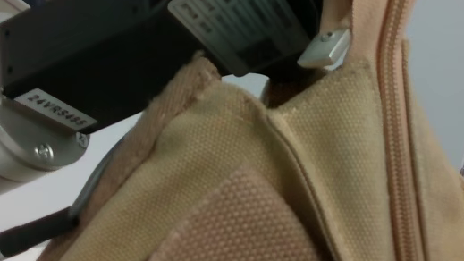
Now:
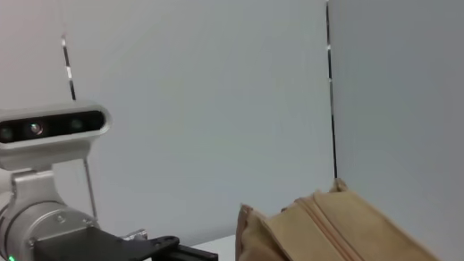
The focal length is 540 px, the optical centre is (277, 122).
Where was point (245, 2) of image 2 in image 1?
out of view
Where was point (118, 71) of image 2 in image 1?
out of view
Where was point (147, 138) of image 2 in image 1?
out of view
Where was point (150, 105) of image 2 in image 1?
out of view
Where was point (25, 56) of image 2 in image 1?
out of view
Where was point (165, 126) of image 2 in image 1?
out of view
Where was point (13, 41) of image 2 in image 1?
out of view
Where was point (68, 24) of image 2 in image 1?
out of view
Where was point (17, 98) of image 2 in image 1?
out of view
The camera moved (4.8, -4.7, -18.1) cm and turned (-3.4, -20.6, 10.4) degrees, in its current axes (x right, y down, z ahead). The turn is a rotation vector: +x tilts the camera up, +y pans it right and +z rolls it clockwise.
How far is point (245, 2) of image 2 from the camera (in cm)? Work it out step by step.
Same point in image 1: out of view, so can't triangulate
Estimated depth ≈ 84.5 cm
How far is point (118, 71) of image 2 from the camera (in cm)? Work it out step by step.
Same point in image 1: out of view, so can't triangulate
Estimated depth ≈ 80.1 cm
